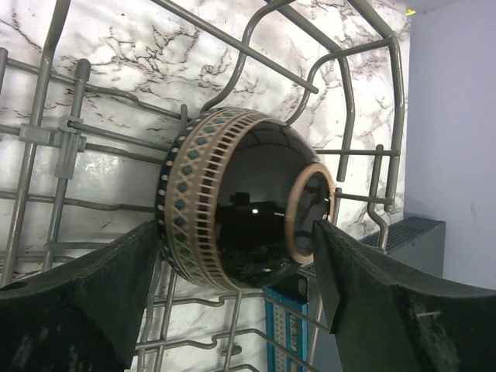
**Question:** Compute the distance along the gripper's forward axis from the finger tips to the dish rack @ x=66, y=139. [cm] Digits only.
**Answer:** 3.0

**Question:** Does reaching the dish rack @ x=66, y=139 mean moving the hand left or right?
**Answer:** left

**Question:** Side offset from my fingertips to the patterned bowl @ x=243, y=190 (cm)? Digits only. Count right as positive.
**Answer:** +0.3

